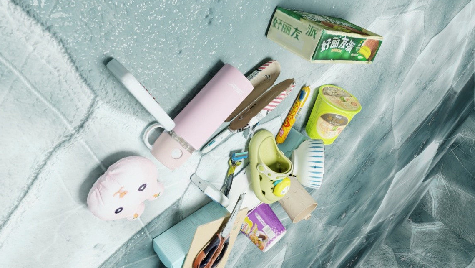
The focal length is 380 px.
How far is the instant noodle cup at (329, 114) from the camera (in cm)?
96.0
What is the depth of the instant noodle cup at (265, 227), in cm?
101.7
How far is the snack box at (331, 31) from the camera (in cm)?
74.4
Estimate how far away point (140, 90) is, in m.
0.538
